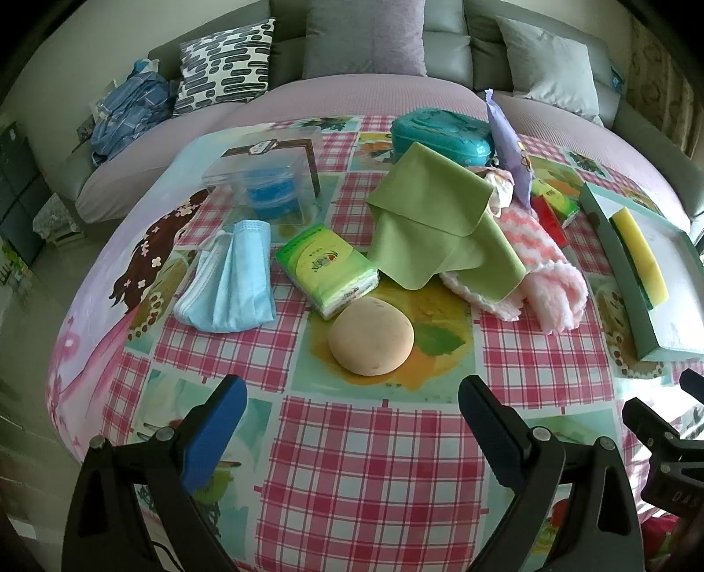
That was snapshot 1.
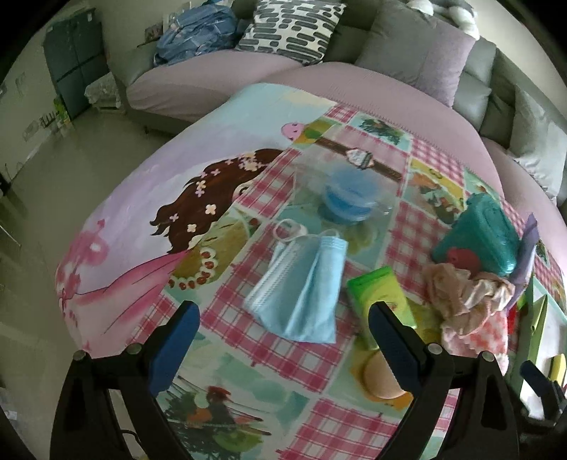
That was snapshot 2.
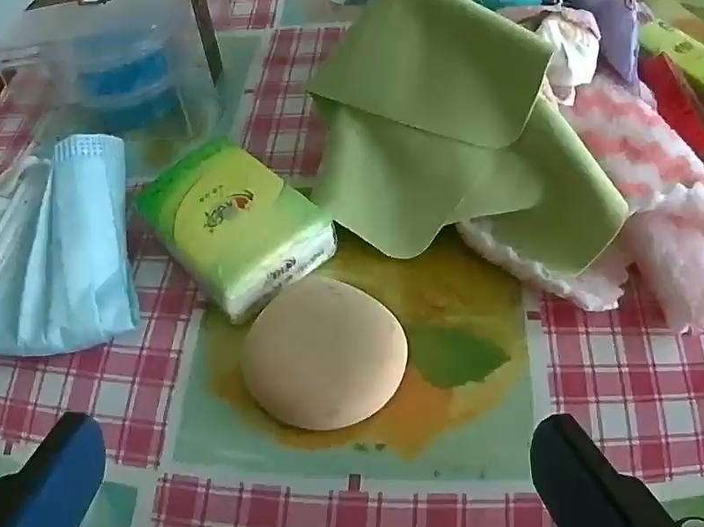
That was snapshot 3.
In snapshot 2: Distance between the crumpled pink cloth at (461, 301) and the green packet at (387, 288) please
about 3.0 inches
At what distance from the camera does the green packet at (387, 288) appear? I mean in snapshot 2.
about 6.6 inches
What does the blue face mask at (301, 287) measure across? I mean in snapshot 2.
about 2.6 inches
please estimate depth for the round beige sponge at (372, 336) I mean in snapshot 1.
about 6.1 inches
